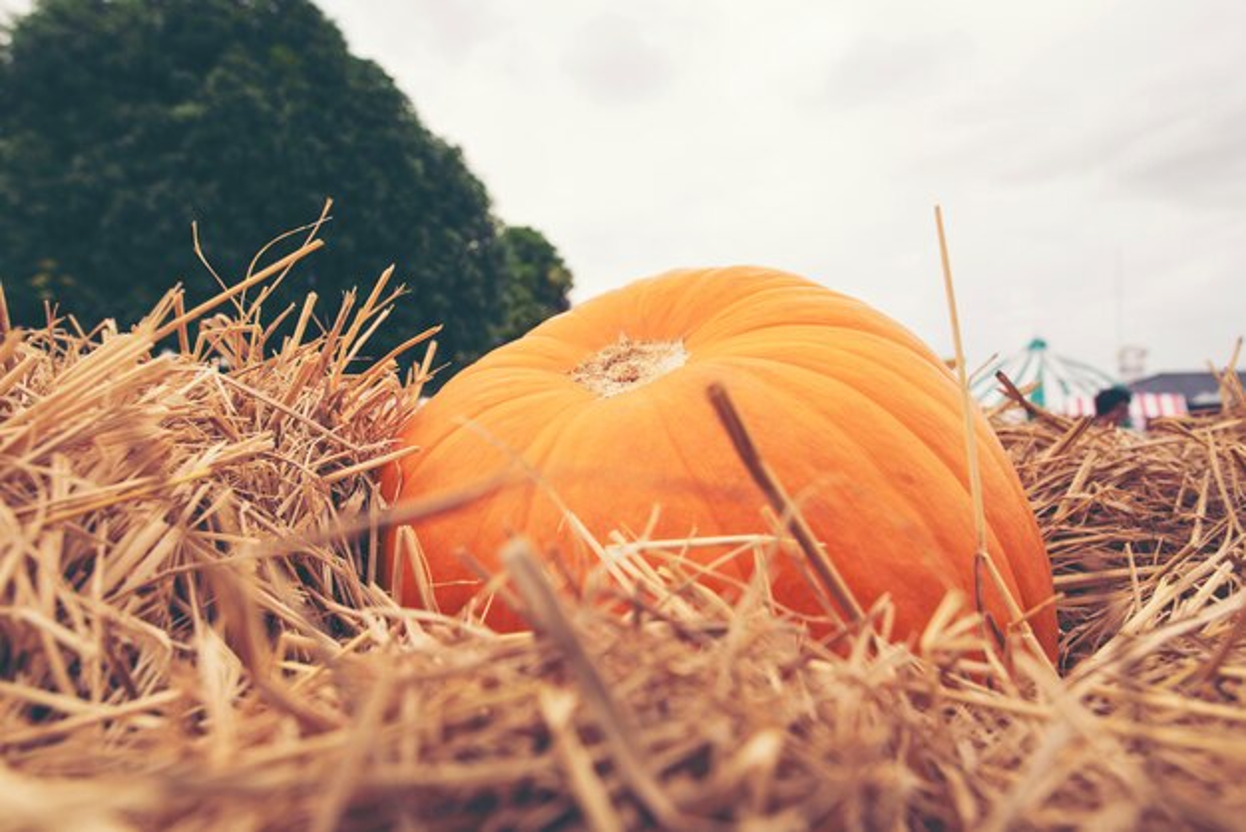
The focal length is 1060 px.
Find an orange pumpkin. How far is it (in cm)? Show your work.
Pixel: (683, 458)
Opposite edges: (415, 416), (1012, 470)
Size in pixels = √((1012 - 415)² + (470 - 416)²) = 599 px
True size ≈ 34.4 cm
Distance = focal length · true size / size in pixels = 1060 · 34.4 / 599 = 60.9 cm
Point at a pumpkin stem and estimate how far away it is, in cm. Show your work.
Pixel: (627, 365)
Opposite edges: (572, 379), (685, 351)
Size in pixels = √((685 - 572)² + (379 - 351)²) = 116 px
True size ≈ 7.7 cm
Distance = focal length · true size / size in pixels = 1060 · 7.7 / 116 = 70.4 cm
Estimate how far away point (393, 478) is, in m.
0.682
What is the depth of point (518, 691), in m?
0.352
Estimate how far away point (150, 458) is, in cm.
51.8
